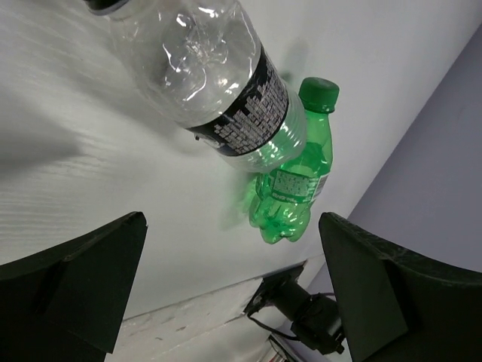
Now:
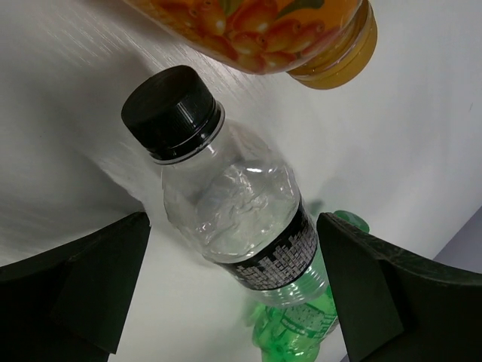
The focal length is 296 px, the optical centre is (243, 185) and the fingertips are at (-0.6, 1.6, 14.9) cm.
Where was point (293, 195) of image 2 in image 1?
[252, 39]
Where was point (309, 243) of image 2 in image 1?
[279, 96]
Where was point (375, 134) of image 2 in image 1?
out of view
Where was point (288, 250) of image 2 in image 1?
[260, 102]
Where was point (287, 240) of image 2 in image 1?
[256, 91]
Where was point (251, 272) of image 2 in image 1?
[229, 131]
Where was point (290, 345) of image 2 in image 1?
[284, 216]
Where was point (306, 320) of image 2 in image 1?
[294, 188]
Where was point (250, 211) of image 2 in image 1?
[212, 59]
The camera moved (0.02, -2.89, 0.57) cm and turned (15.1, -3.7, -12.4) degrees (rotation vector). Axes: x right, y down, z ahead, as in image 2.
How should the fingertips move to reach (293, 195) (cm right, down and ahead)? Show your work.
Match in image 1: (252, 39)
Lens distortion: small
Corrected for the turn = (252, 39) rotated by (-15.1, 3.7, 12.4) degrees = (290, 132)
Disparity in y = 132 - 195 = -63 px
Pixels from centre = 132 - 185 = -53 px
Depth = (focal length * move down - pixels from centre * move ahead) / disparity = (296 * (-2.89) - (-53) * 0.57) / (-63) = (-855.44 - (-30.21)) / (-63) = -825.23 / (-63) = 13.1 cm
Right of the camera = (x - centre x) * depth / focal length = (293 - 243) * 13.1 / 296 = 2.2 cm
Down from the camera = (y - centre y) * depth / focal length = (195 - 185) * 13.1 / 296 = 0.4 cm
From the fingertips = (right, down, depth) - fingertips = (2.2, 0.4, 13.1) - (-0.6, 1.6, 14.9) = (2.8, -1.2, -1.8) cm
Between the fingers? no
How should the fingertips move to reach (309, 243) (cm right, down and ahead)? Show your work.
Match in image 1: (279, 96)
Lens distortion: small
Corrected for the turn = (279, 96) rotated by (-15.1, 3.7, 12.4) degrees = (306, 187)
Disparity in y = 187 - 243 = -56 px
Pixels from centre = 187 - 185 = 2 px
Depth = (focal length * move down - pixels from centre * move ahead) / disparity = (296 * (-2.89) - 2 * 0.57) / (-56) = (-855.44 - 1.14) / (-56) = -856.58 / (-56) = 15.3 cm
Right of the camera = (x - centre x) * depth / focal length = (309 - 243) * 15.3 / 296 = 3.4 cm
Down from the camera = (y - centre y) * depth / focal length = (243 - 185) * 15.3 / 296 = 3.0 cm
From the fingertips = (right, down, depth) - fingertips = (3.4, 3.0, 15.3) - (-0.6, 1.6, 14.9) = (4.0, 1.4, 0.4) cm
Between the fingers? maybe
